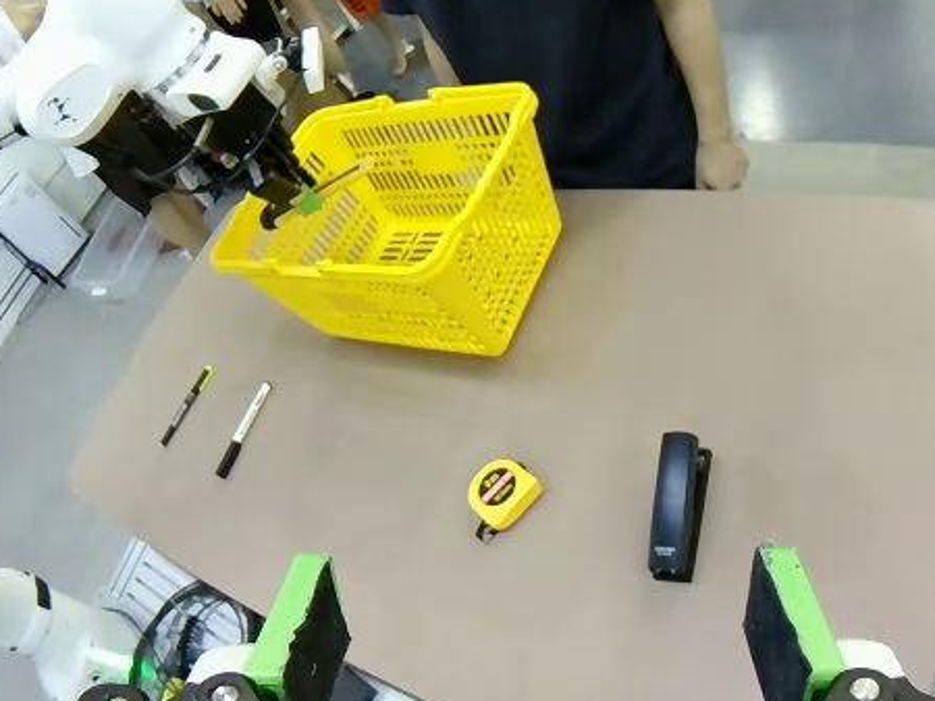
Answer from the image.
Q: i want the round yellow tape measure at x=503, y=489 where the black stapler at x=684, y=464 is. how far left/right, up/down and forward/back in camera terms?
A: right by 14.7 cm, up by 3.8 cm and back by 9.2 cm
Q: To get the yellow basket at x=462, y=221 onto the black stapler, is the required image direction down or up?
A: down
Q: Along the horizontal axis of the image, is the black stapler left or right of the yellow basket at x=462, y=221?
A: right
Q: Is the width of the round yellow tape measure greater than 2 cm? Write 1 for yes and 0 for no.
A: 1
